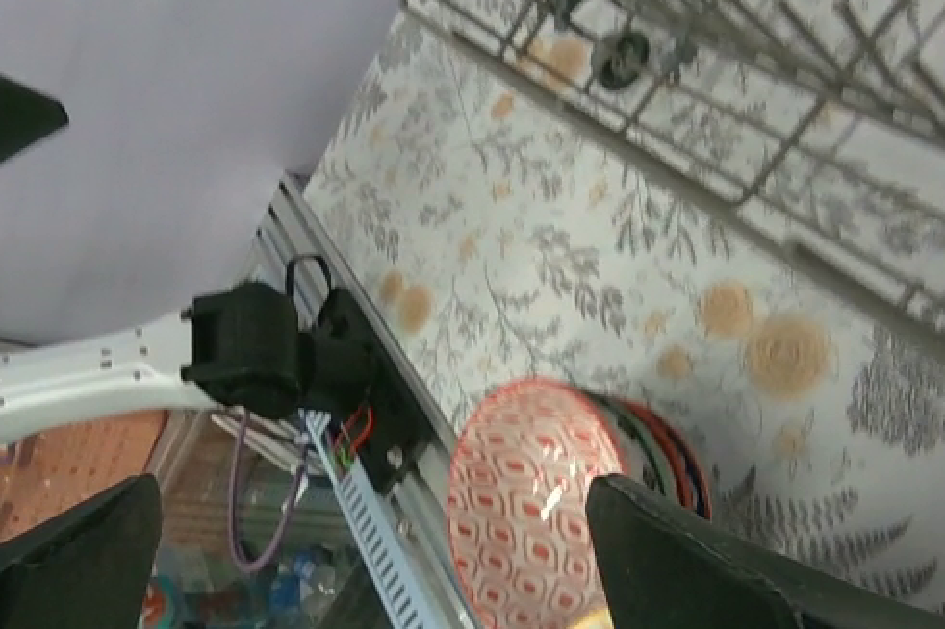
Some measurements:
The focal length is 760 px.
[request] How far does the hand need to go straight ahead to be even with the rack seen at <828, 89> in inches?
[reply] 10.1 inches
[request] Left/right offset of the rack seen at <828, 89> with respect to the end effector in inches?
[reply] Right 8.6 inches
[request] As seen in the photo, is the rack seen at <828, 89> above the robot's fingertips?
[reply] Yes
